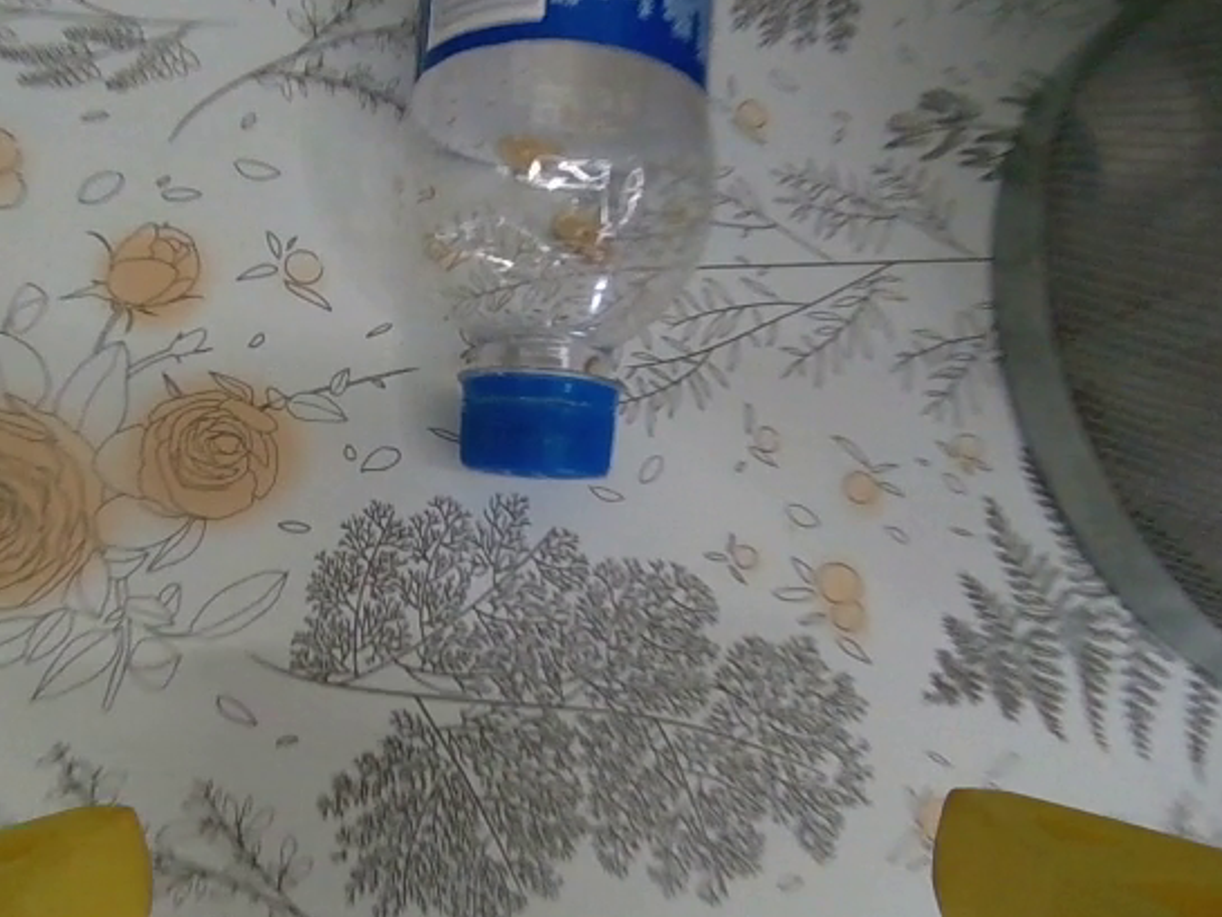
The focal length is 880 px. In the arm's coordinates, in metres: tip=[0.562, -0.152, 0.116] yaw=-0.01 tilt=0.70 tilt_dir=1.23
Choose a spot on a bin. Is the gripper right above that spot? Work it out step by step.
Bin: at (1128, 319)
Going straight down, the gripper lands at: (422, 779)
Offset right in the image ≈ 0.148 m
Offset up in the image ≈ 0.094 m
Image right, in the arm's axes = (cos(yaw), sin(yaw)) = (cos(-0.01), sin(-0.01)) = (1.000, -0.010)
Image up, in the arm's axes = (-sin(yaw), cos(yaw)) = (0.010, 1.000)
Move = offset right × image right + offset up × image up = 0.148 × (1.000, -0.010) + 0.094 × (0.010, 1.000) = (0.149, 0.093) m
New position = tip + move = (0.562, -0.152) + (0.149, 0.093) = (0.711, -0.059) m
Distance to move = √(0.149² + 0.093²) = 0.176 m
Lined up (within 0.02 m)? 0.176 ≥ 0.02, so no
